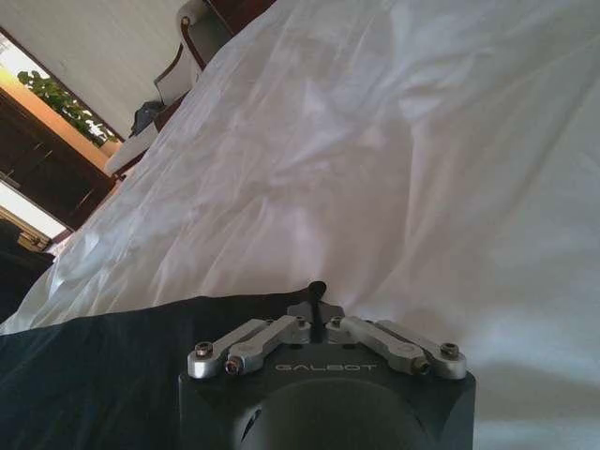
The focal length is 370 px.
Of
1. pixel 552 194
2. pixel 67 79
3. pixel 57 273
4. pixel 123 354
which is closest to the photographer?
pixel 552 194

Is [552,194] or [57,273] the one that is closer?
[552,194]

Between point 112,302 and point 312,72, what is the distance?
0.387 m

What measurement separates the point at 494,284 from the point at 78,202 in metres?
5.180

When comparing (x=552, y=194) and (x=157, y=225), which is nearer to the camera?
(x=552, y=194)

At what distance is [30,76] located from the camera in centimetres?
445.7

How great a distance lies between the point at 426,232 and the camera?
207 millimetres

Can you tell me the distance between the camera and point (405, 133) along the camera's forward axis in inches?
11.40

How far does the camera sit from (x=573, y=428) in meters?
0.119

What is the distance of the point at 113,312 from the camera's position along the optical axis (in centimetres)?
35.5

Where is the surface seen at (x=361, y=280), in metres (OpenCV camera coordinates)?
(0.039, 0.031, 0.216)

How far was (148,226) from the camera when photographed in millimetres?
507

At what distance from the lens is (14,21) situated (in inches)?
138.75

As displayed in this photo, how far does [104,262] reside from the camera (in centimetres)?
53.4

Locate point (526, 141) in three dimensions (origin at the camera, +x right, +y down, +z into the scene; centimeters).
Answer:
(12.6, -4.8, 19.9)

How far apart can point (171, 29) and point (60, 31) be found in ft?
3.784

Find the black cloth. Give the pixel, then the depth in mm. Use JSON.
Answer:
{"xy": [103, 366], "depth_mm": 298}

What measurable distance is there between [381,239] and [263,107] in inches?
14.69
